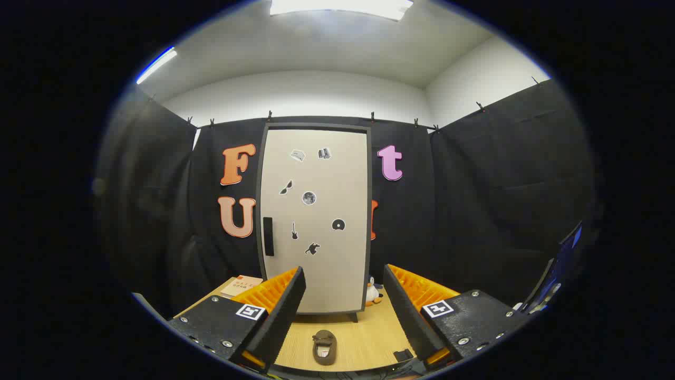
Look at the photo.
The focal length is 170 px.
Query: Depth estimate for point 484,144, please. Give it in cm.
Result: 73.2 cm or so.
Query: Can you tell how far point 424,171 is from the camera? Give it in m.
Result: Roughly 1.166 m.
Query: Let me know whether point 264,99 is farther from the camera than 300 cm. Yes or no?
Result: no
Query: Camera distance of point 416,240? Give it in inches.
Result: Point 416,240 sits about 43.5 in away.
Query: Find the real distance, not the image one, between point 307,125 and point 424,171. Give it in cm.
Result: Somewhere around 96.7 cm.
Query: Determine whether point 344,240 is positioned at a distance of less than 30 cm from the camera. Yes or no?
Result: no
